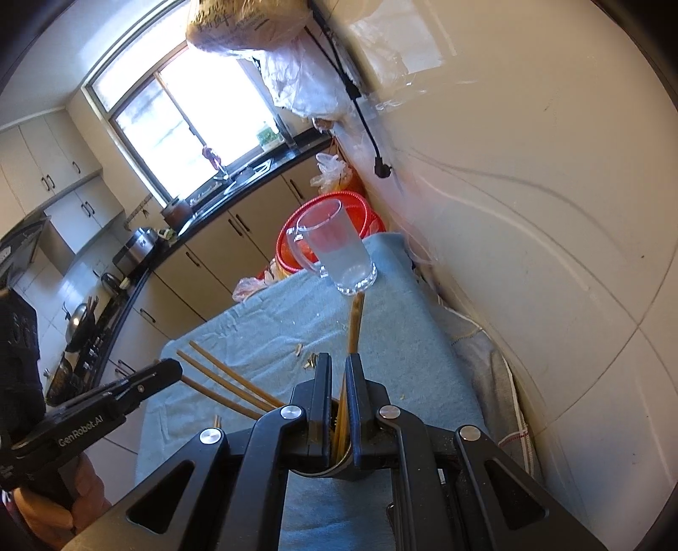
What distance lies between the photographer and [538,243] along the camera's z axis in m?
0.185

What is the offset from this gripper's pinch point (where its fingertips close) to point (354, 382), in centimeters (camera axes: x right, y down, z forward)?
(0.7, -0.1, -3.0)

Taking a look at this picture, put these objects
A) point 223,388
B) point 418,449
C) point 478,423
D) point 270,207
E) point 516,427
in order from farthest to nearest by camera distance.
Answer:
point 270,207 → point 223,388 → point 516,427 → point 478,423 → point 418,449

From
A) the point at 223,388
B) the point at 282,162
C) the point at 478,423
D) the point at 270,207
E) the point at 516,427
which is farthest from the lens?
the point at 270,207

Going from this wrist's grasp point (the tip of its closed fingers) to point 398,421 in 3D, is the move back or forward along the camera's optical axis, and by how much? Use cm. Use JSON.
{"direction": "back", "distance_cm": 5.6}

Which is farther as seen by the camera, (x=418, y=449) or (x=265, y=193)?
(x=265, y=193)

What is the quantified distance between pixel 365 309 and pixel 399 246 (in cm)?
21.0

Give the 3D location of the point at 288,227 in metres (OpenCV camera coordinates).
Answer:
(-0.160, -0.236, 0.898)

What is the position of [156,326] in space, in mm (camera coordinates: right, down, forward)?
(-1096, 204, 1328)

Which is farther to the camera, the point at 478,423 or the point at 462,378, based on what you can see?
the point at 462,378

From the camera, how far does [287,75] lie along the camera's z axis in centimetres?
42.1

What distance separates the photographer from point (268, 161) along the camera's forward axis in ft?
5.082

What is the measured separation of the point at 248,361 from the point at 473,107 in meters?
0.510

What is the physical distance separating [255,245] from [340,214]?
126.3 centimetres

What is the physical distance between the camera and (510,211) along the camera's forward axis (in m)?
0.209

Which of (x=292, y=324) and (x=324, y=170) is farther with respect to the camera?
(x=324, y=170)

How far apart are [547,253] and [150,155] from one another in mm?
2414

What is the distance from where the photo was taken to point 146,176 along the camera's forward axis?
1.570 m

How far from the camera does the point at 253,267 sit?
5.314 feet

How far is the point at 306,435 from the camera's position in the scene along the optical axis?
0.074 m

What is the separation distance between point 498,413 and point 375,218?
61.3 centimetres

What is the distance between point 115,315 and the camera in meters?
1.185

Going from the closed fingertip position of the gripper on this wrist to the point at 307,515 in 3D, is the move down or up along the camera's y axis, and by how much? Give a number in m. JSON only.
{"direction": "down", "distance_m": 0.236}

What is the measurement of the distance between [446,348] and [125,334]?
1498 millimetres

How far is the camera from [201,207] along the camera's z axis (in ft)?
5.564

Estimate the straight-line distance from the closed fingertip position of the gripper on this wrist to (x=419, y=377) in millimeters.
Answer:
216

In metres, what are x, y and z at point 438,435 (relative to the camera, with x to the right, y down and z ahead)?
(0.033, 0.045, 0.069)
